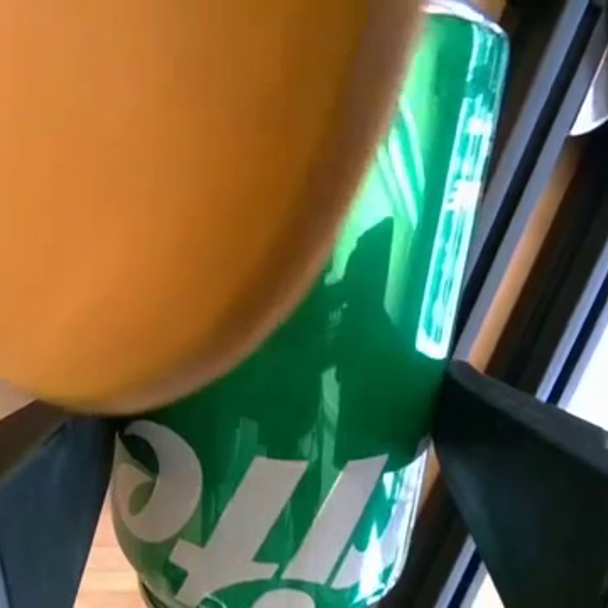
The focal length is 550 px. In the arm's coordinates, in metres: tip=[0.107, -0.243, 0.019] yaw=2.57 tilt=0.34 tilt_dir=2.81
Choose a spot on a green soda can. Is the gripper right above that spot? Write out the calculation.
Green soda can: at (311, 389)
Going straight down, the gripper lands at: (277, 397)
Error right in the picture ≈ -0.006 m (measured parallel to the ground, though from here the point appears right of the landing spot)
Error up in the picture ≈ 0.014 m
Picture right, in the arm's axes = (cos(yaw), sin(yaw)) = (cos(2.57), sin(2.57)) = (-0.841, 0.541)
Picture up, in the arm's axes = (-sin(yaw), cos(yaw)) = (-0.541, -0.841)
Move = error right * picture right + error up * picture up = -0.006 * (-0.841, 0.541) + 0.014 * (-0.541, -0.841) = (-0.003, -0.015) m
New position = tip + move = (0.107, -0.243) + (-0.003, -0.015) = (0.104, -0.258) m
Length of the move = sqrt((-0.003)^2 + (-0.015)^2) = 0.015 m
Lined up (within 0.02 m)? 0.015 < 0.02, so yes
